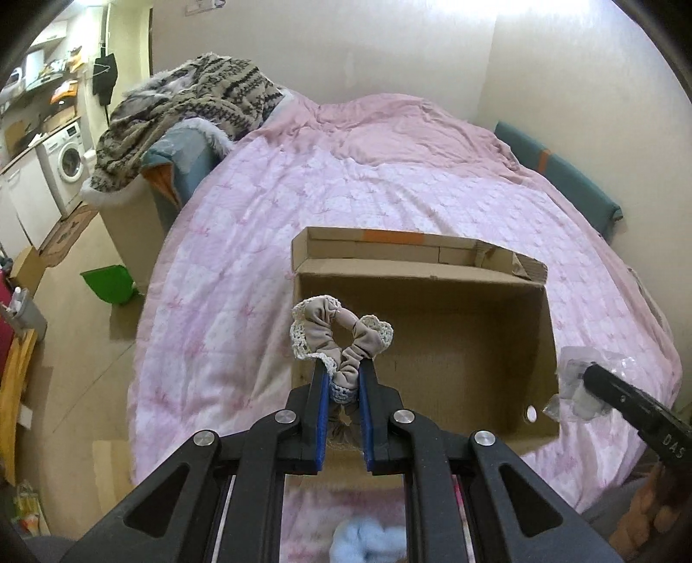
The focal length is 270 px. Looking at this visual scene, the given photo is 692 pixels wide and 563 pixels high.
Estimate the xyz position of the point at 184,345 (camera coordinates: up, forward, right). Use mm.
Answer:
(-68, 307, -212)

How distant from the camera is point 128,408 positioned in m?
0.241

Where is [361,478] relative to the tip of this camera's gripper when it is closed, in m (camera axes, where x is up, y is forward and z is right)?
(-0.121, 0.058, 0.016)

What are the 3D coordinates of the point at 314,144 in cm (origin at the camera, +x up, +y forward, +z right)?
(50.4, 79.4, -9.8)

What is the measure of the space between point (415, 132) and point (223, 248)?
1.126 metres

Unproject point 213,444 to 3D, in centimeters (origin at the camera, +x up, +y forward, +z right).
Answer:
(-4.3, 6.2, -3.8)

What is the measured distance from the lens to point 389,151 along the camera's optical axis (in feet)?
3.032

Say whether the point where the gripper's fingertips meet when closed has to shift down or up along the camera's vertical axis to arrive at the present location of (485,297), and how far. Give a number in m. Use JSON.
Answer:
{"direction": "up", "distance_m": 0.032}

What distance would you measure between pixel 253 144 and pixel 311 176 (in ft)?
0.640

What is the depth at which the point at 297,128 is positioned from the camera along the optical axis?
0.895 m

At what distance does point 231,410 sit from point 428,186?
0.744m

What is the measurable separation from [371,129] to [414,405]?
1219mm

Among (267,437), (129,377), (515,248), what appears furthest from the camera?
(129,377)

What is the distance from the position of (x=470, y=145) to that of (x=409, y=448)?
1.383m

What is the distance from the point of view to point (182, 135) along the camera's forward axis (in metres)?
0.382

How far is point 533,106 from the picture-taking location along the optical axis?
36.52 inches

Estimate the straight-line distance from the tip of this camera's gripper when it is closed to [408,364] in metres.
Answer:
0.204

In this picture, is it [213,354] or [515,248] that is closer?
[213,354]

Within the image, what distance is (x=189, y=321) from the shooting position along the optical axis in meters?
0.320

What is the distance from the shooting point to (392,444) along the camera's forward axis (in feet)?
0.231

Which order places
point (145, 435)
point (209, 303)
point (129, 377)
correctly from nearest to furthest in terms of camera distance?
point (145, 435), point (209, 303), point (129, 377)

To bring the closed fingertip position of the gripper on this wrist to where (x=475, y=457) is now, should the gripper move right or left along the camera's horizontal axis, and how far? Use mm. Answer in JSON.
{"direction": "right", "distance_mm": 38}

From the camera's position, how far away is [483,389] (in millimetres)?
304

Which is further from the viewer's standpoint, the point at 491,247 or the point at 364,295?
the point at 491,247

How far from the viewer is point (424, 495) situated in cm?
4.6

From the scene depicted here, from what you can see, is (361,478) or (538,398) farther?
(538,398)

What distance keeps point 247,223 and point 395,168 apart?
0.572 metres
